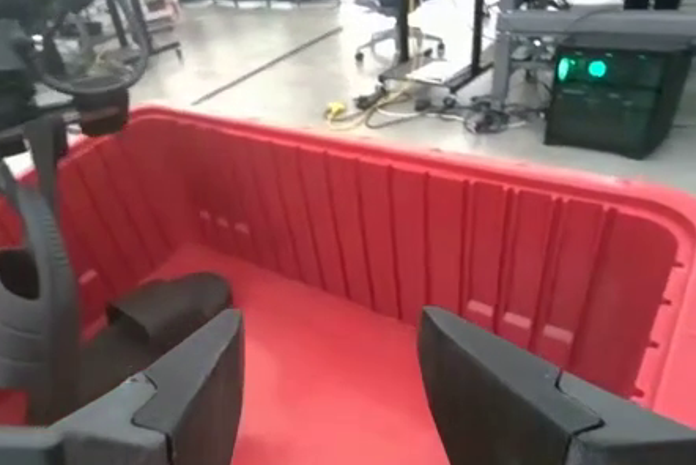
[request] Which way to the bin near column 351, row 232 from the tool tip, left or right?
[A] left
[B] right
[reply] [B]
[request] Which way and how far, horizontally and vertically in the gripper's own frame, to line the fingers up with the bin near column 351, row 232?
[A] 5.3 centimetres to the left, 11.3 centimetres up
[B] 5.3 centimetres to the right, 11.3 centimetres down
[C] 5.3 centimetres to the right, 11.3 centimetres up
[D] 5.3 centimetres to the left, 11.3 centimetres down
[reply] [B]
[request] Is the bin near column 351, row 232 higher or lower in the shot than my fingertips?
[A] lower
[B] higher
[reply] [B]
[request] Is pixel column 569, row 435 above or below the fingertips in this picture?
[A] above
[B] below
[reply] [B]
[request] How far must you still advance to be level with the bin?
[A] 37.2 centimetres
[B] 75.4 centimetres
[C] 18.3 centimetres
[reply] [A]
